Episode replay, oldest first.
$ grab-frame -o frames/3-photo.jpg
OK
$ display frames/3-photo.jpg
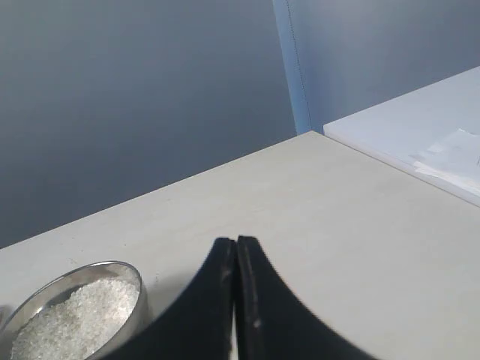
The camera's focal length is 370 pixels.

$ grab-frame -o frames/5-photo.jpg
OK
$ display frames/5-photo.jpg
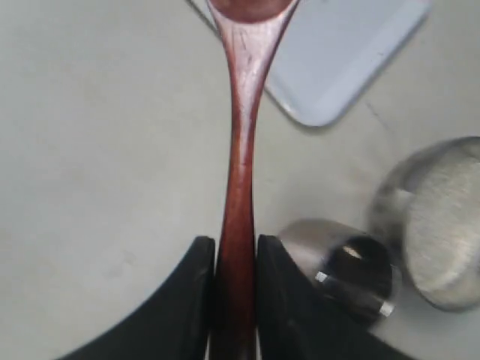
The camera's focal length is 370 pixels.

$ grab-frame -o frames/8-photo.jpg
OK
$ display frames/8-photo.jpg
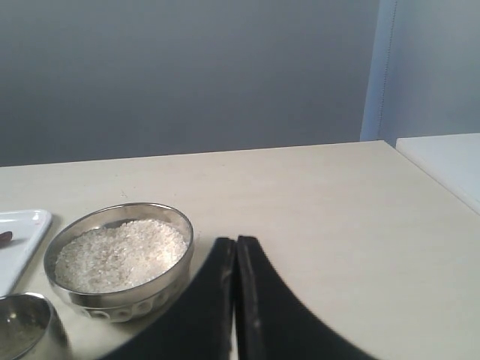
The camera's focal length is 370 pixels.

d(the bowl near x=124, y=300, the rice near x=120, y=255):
9 centimetres
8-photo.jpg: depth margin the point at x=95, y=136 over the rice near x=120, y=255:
55 centimetres
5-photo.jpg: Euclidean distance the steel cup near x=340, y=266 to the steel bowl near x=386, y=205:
10 centimetres
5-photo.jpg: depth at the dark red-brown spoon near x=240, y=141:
11 centimetres
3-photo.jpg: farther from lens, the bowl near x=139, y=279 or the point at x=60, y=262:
The point at x=60, y=262
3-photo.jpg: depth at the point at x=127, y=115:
89 centimetres
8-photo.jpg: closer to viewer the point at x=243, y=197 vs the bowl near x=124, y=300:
The bowl near x=124, y=300
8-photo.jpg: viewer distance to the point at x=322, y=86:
97 centimetres
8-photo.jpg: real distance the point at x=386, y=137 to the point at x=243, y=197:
62 centimetres
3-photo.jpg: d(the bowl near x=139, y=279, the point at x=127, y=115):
61 centimetres
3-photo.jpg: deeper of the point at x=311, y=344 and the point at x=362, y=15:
The point at x=362, y=15
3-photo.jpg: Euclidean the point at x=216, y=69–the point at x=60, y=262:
58 centimetres
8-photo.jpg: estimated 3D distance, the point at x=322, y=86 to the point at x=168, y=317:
95 centimetres
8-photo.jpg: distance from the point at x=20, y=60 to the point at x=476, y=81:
95 centimetres
